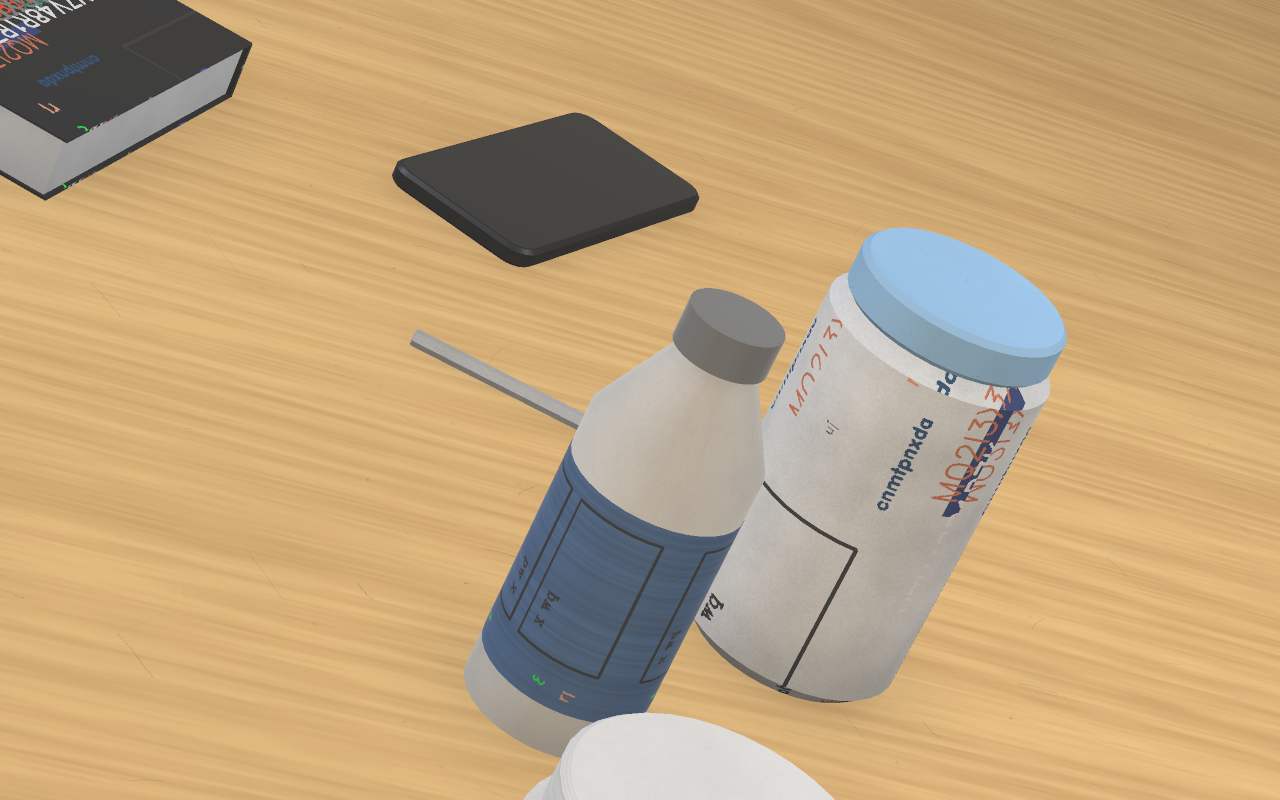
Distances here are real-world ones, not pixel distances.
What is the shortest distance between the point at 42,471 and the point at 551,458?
20.5 centimetres

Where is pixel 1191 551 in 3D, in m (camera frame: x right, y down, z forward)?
(0.215, 0.059, 1.304)

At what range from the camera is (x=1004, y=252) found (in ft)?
4.88

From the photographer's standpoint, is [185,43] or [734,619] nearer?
[734,619]

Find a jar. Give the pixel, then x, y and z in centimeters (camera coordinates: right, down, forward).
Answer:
(880,463), at (7.5, 2.0, 104.0)

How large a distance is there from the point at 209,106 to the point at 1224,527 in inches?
17.07

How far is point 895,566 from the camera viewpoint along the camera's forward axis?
1.06m

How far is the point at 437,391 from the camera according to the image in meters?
1.16

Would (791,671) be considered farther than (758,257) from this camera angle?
No

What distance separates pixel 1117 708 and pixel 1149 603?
0.292ft

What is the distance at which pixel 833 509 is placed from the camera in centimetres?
105.0

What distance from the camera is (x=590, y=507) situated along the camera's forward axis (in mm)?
968

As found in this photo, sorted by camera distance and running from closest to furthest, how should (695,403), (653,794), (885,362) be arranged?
1. (653,794)
2. (695,403)
3. (885,362)

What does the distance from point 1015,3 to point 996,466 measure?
78.2 cm

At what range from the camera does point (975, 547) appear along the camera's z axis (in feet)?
4.04

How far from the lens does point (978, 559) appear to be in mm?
1224

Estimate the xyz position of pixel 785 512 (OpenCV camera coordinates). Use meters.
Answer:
(0.046, 0.036, 1.059)

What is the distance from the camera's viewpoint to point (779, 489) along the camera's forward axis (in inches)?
41.75
